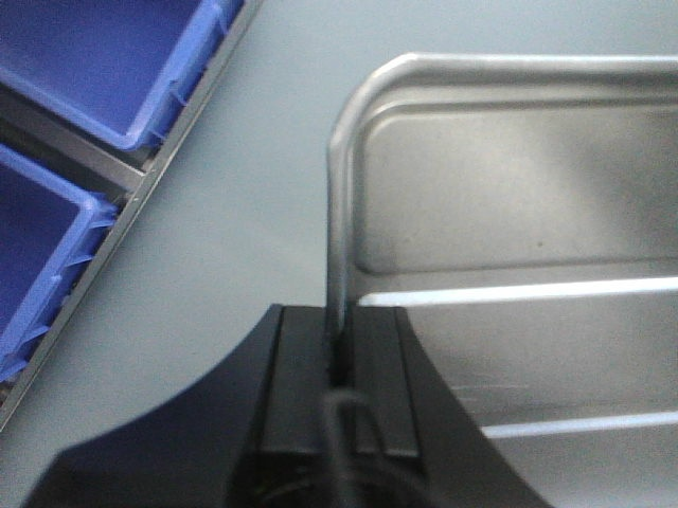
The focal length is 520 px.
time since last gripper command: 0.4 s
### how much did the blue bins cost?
i can't tell the price of the bins from a photo.

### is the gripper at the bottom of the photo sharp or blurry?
blurry

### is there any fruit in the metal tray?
no, no fruit there

### What's the depth of the silver tray at [510, 179] in this frame? A rough figure will do.
140 mm

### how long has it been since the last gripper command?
0.4 s

